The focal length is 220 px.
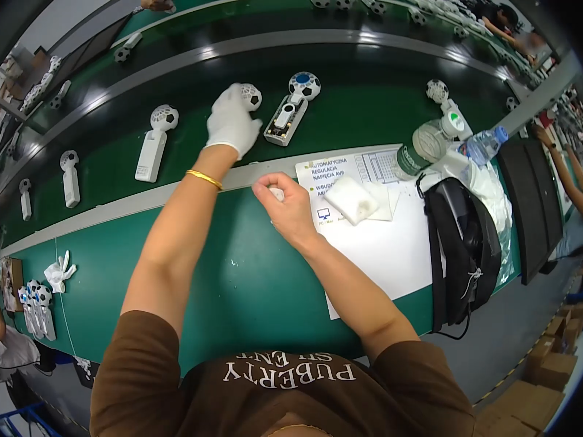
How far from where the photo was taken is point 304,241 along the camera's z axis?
31.5 cm

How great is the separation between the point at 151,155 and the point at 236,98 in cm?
20.1

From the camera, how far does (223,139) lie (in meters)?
0.32

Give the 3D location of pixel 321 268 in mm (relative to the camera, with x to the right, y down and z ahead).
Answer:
(44, 72, 320)

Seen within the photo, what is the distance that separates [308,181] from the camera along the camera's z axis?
389 mm

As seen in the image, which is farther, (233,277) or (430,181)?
(430,181)

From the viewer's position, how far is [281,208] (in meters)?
0.31

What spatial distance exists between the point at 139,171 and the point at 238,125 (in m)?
0.23

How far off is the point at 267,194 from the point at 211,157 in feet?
0.32

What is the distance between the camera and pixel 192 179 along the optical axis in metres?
0.28

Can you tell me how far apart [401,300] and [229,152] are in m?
0.39

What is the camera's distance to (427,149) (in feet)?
1.04

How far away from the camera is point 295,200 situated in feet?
1.02

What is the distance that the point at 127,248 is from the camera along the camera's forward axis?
37.0 centimetres

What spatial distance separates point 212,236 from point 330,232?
20.5 centimetres

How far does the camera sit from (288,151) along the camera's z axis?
0.40 metres

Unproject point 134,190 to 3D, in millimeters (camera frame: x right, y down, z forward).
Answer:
(-318, -59, 372)

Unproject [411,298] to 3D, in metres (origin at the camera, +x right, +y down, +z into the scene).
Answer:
(0.231, 0.150, 0.363)

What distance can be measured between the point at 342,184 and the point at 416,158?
14.0cm
